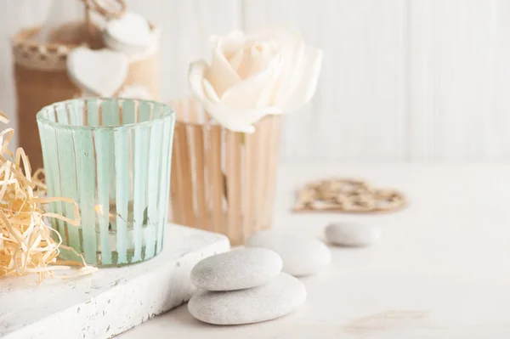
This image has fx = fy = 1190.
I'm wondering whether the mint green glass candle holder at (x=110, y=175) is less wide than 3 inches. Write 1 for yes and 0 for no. 1
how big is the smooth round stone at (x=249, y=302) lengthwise 2.2 inches
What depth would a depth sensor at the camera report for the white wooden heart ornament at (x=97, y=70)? 27.2 inches
